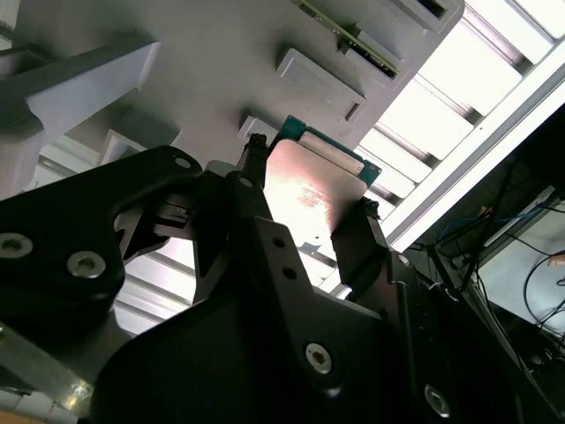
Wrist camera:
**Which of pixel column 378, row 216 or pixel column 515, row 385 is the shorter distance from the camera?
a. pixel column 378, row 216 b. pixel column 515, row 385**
b. pixel column 515, row 385

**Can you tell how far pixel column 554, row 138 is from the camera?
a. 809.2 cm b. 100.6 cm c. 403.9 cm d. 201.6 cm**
b. 100.6 cm

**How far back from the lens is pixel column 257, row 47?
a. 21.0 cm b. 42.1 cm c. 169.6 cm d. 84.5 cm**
a. 21.0 cm

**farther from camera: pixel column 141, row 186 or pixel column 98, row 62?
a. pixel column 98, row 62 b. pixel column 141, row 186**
a. pixel column 98, row 62

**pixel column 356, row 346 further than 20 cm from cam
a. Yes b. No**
b. No

